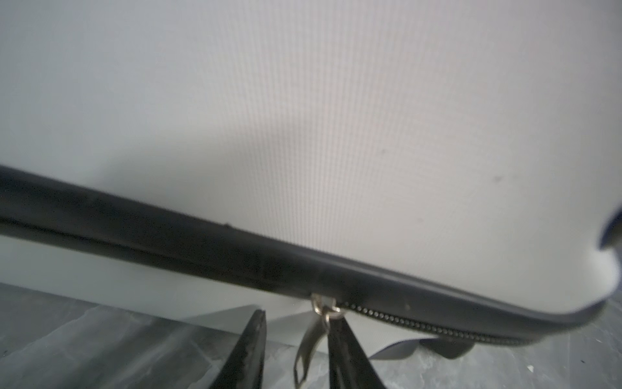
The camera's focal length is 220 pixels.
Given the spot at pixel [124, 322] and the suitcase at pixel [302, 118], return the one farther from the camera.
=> the spot at pixel [124, 322]
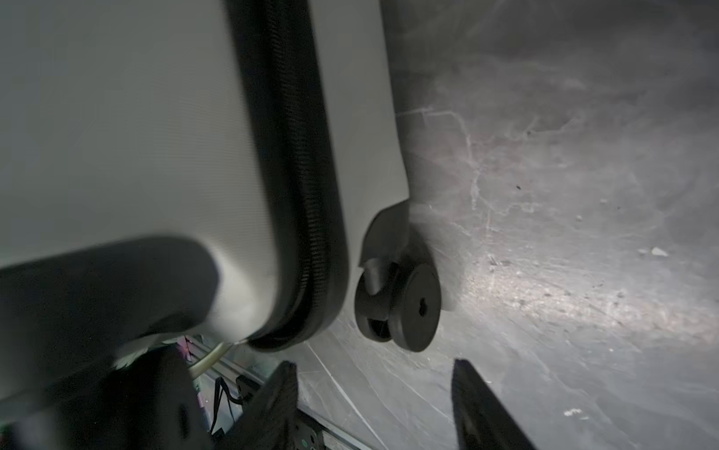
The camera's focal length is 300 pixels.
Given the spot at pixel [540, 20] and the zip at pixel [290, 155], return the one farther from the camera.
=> the spot at pixel [540, 20]
